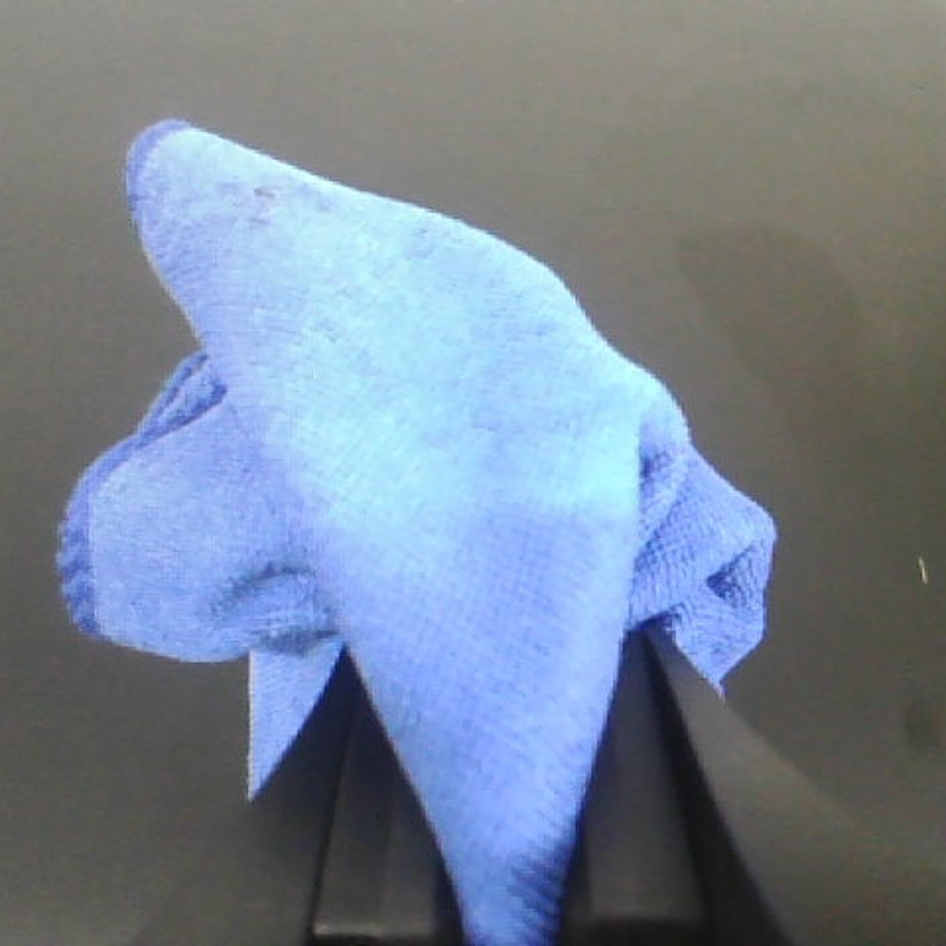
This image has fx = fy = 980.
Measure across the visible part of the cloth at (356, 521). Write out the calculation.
True size ≈ 6.8 cm
Edge pixels: (251, 673), (537, 262)
Size in pixels = √((537 − 251)² + (673 − 262)²) = 501 px
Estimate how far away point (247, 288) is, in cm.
11.8
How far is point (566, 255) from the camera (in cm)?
48.4
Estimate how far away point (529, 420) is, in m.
0.112
